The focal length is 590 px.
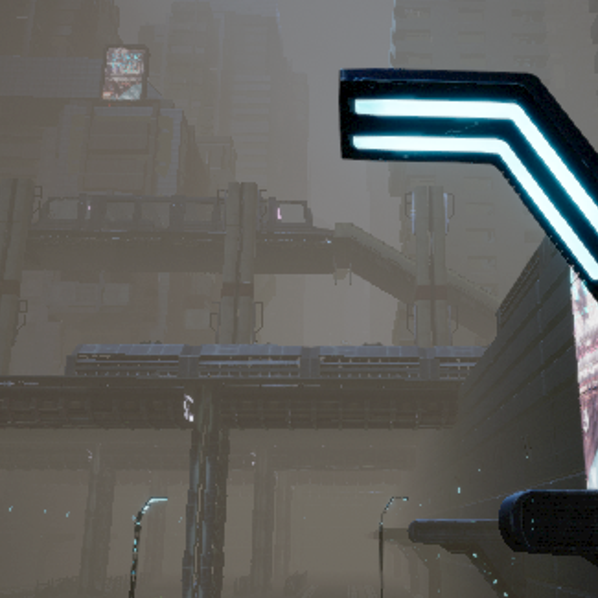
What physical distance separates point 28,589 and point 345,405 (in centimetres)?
3994

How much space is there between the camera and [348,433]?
4272cm

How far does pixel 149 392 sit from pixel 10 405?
686cm

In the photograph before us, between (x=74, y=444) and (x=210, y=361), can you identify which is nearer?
(x=210, y=361)

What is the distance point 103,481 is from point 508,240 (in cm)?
4480

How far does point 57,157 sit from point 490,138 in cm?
7265

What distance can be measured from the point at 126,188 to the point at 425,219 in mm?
32921

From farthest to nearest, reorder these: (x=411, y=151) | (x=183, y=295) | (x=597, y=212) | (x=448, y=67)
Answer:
(x=448, y=67) → (x=183, y=295) → (x=411, y=151) → (x=597, y=212)

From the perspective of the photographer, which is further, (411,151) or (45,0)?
(45,0)

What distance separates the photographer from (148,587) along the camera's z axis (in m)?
52.9

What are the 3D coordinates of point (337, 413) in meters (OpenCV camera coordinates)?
(2.05, 5.89, 29.31)

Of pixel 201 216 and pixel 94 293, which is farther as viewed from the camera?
pixel 201 216

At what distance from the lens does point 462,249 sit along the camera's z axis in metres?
59.9

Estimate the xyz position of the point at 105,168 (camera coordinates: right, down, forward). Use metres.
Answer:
(-18.61, -12.11, 65.16)

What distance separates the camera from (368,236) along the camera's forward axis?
47.1 m

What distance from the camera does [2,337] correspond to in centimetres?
4374

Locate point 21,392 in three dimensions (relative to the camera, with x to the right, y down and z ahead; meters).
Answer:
(-13.51, 4.95, 30.73)

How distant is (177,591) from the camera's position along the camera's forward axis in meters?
52.5

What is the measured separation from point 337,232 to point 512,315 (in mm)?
28646

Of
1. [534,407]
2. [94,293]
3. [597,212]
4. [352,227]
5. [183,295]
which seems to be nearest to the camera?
[597,212]

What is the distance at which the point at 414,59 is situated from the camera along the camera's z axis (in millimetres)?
69682

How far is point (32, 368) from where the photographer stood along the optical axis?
5809cm

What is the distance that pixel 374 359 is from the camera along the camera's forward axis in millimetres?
29545
